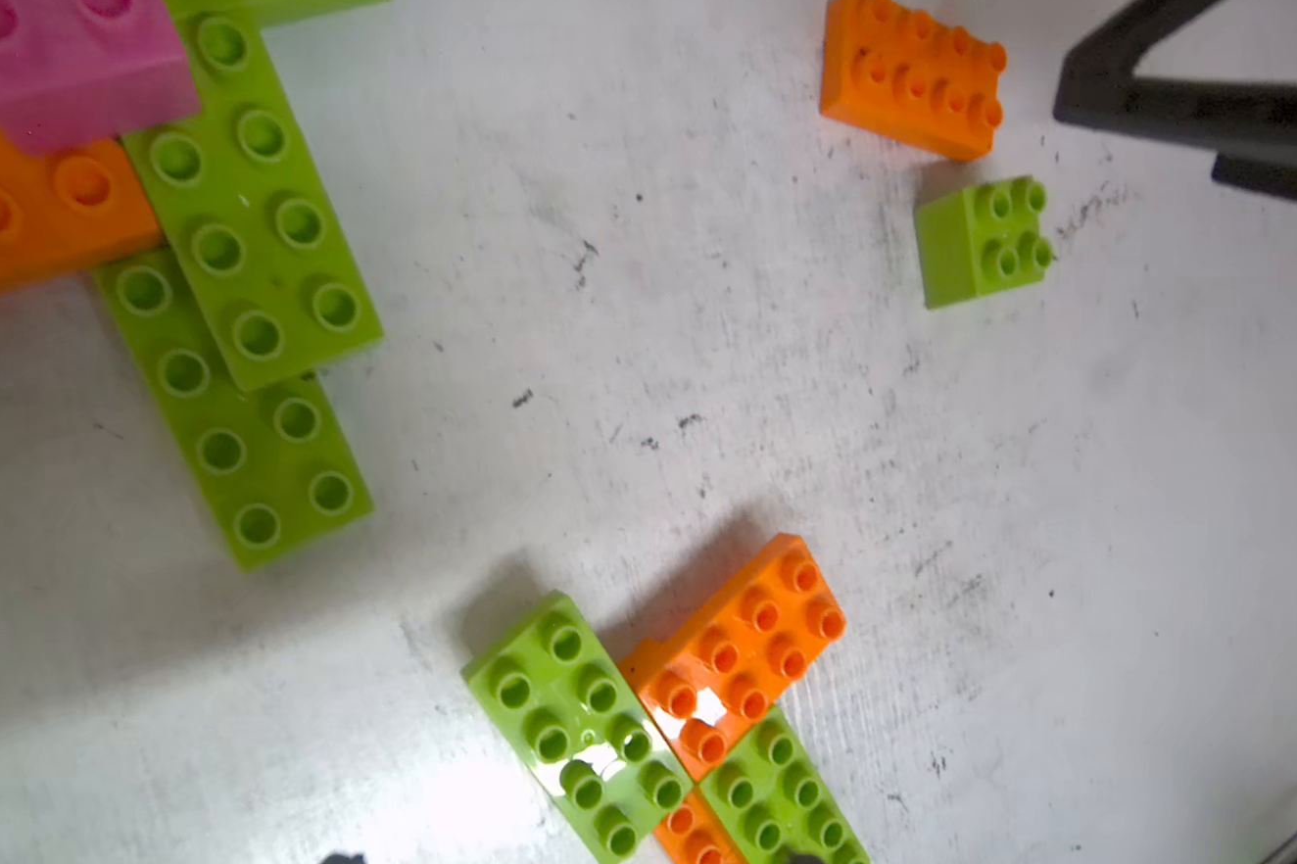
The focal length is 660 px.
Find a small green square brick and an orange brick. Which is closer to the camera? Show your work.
Small green square brick: pixel (549, 684), depth ≈ 16.0 cm
Orange brick: pixel (907, 84), depth ≈ 19.5 cm
Depths: 16.0 < 19.5
Answer: small green square brick
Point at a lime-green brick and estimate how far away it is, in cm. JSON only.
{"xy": [261, 443], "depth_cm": 14.0}
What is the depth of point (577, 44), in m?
0.171
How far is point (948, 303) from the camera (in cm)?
21.2
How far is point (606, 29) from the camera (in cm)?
17.3
